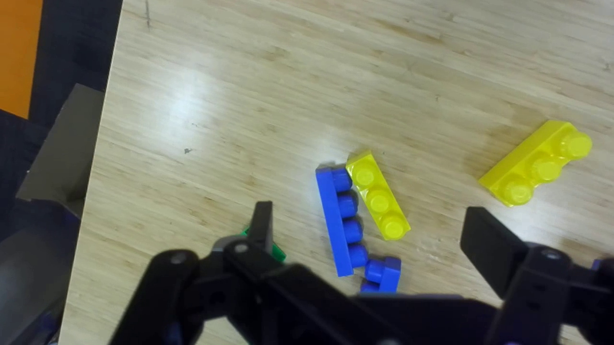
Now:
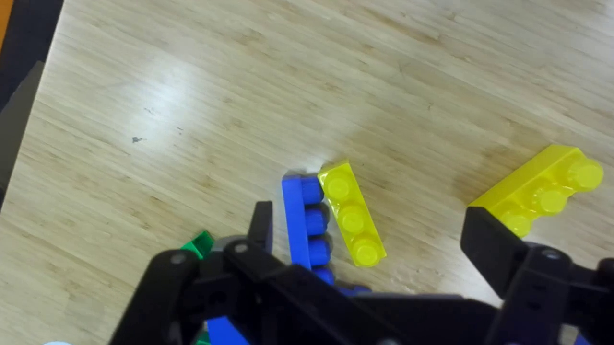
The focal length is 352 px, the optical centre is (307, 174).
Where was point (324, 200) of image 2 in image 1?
[353, 187]
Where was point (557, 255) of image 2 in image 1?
on the gripper
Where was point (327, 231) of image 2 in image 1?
[357, 213]
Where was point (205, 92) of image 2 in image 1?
[241, 105]
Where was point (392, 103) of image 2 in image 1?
[404, 98]
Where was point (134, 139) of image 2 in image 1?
[186, 150]
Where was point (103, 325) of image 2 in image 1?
hidden
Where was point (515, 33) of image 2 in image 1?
[508, 26]
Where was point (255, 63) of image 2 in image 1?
[282, 75]
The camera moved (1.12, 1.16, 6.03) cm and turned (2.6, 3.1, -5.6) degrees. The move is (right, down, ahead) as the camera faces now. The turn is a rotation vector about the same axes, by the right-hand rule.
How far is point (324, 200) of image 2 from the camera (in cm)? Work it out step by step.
In image 1: (353, 187)
Lens distortion: small
Without the rotation = (353, 187) rotated by (-2.6, -3.1, 5.6) degrees = (332, 206)
Shift in x = 332 - 324 = 8 px, too small to triangulate
Depth: about 35.1 cm
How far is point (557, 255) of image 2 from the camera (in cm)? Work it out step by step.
In image 1: it moves with the camera, so can't triangulate
Depth: about 11.5 cm
